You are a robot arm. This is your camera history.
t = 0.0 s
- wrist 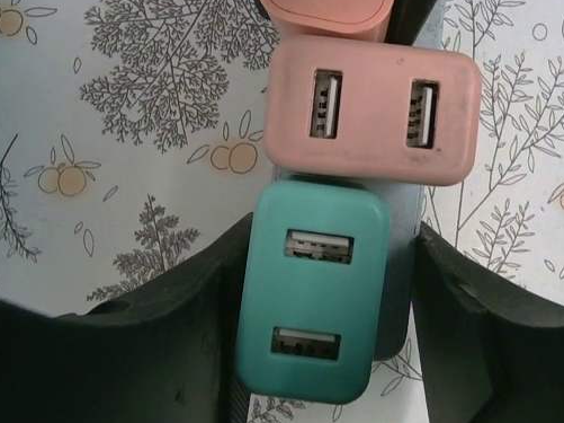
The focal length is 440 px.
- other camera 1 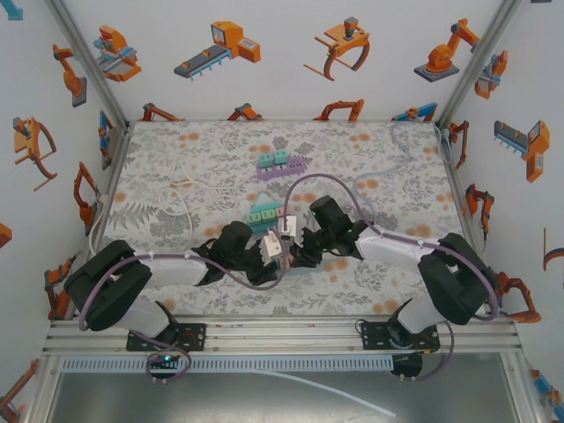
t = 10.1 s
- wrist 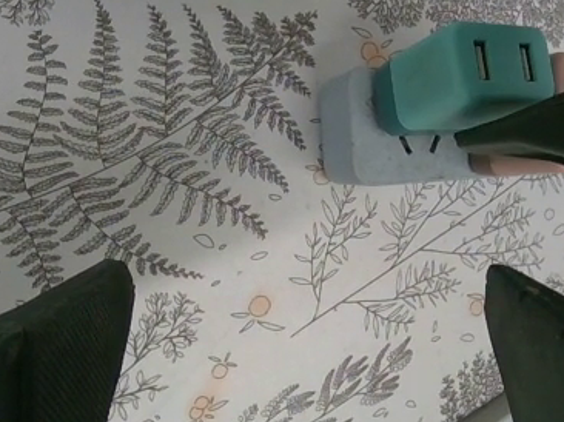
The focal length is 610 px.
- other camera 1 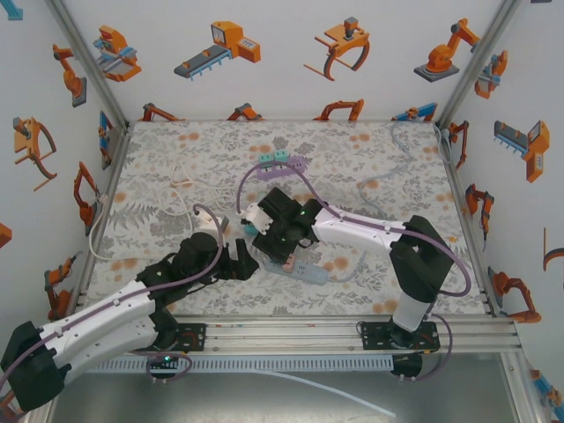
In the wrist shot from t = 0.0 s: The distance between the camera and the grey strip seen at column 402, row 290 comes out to 0.115 m.
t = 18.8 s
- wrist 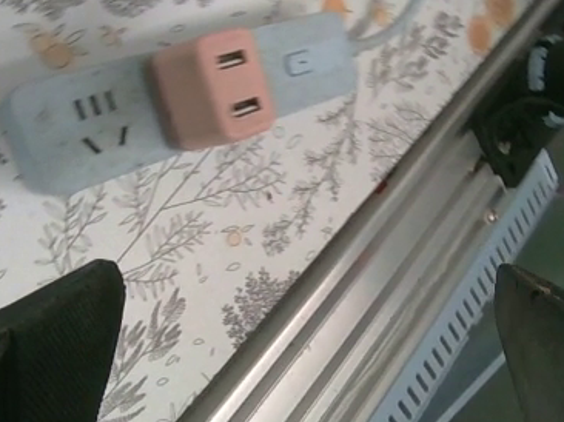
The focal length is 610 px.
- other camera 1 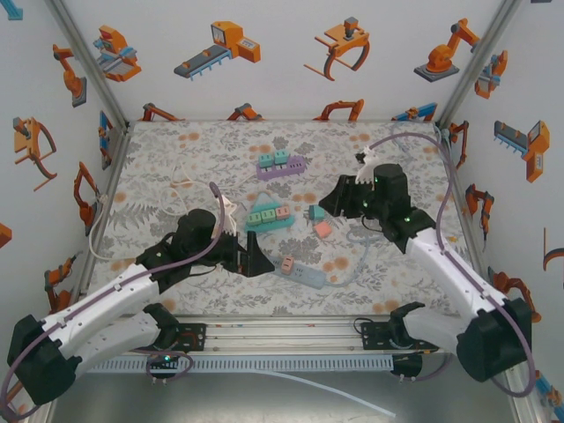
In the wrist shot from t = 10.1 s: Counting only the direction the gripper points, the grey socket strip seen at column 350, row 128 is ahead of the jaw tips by 0.077 m.
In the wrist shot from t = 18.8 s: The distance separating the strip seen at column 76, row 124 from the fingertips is 0.127 m.
